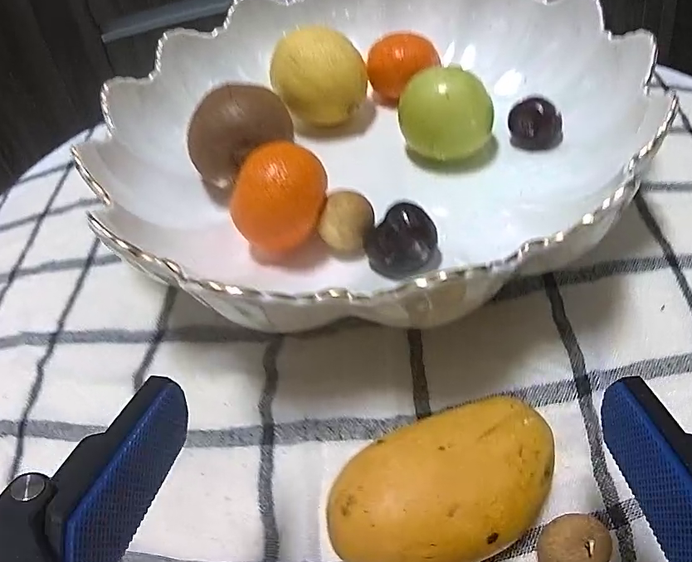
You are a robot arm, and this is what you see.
How much larger is the depth of pixel <324, 89> than that of pixel <528, 245>? Use metres. Roughly is fine.
From the camera, pixel <324, 89> is more distant than pixel <528, 245> by 0.11 metres.

What's the camera depth reading for pixel <526, 461>? Use metres. Roughly is fine.
From where the picture was taken, pixel <526, 461> is about 0.14 metres away.

Estimate the camera's range to pixel <502, 160>. Use metres. Roughly is fine.
The depth of pixel <502, 160> is 0.25 metres.

how far away is pixel <411, 375> from the camera in this shot
Use metres. Roughly is fine.
The scene depth at pixel <411, 375> is 0.19 metres.

